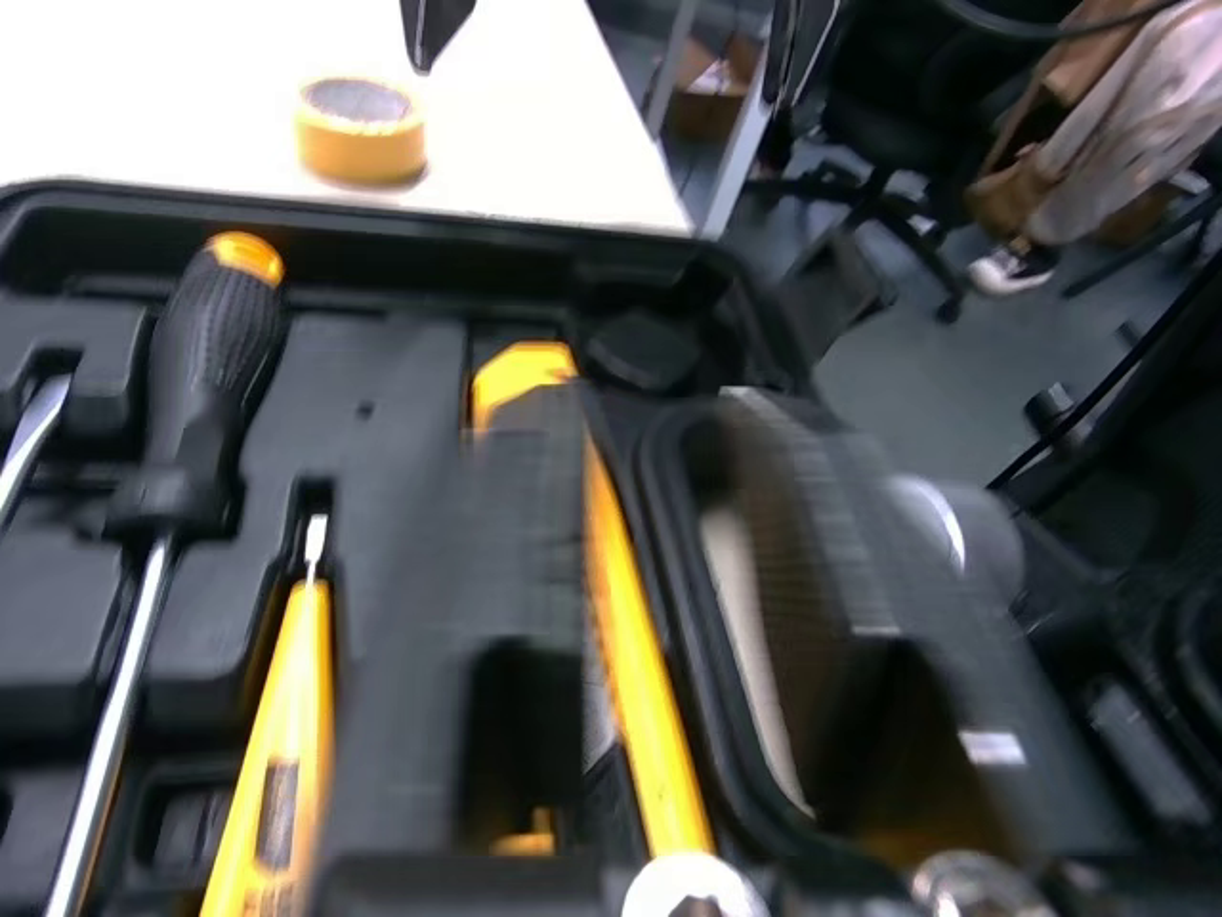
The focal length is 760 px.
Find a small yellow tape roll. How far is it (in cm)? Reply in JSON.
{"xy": [379, 132], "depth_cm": 29.1}
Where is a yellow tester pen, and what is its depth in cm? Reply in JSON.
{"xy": [264, 858], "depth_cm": 9.8}
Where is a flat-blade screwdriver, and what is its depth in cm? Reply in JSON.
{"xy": [218, 335], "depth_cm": 17.7}
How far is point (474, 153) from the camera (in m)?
0.337
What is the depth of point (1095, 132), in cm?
141.7
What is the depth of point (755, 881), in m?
0.061
